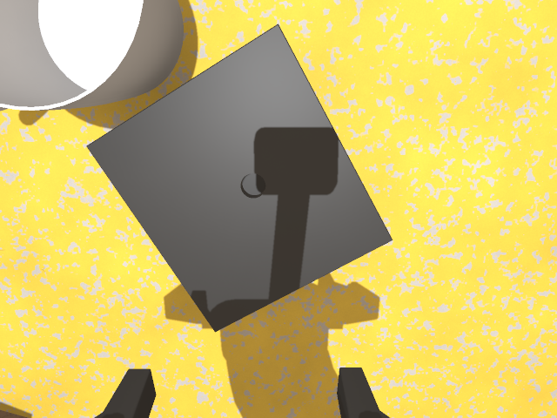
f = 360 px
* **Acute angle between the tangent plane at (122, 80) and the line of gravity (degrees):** 3
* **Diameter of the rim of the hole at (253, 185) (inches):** 0.5
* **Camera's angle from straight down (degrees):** 14
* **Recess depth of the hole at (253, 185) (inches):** 0.3
